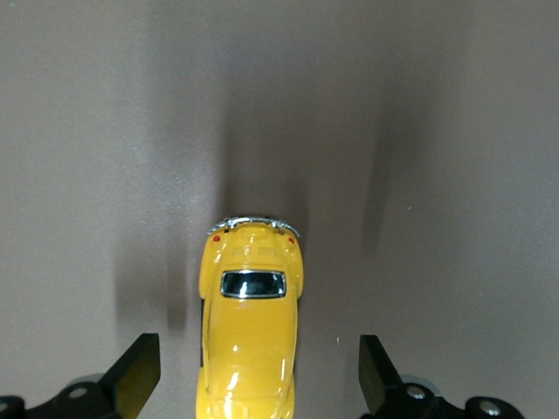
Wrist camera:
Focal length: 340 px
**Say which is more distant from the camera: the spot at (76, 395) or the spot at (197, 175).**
The spot at (197, 175)

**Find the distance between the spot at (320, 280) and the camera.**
Approx. 17.1 centimetres

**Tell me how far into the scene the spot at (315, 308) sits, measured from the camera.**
Approx. 17.4 centimetres

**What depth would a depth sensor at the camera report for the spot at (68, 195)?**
Approx. 15.0 centimetres

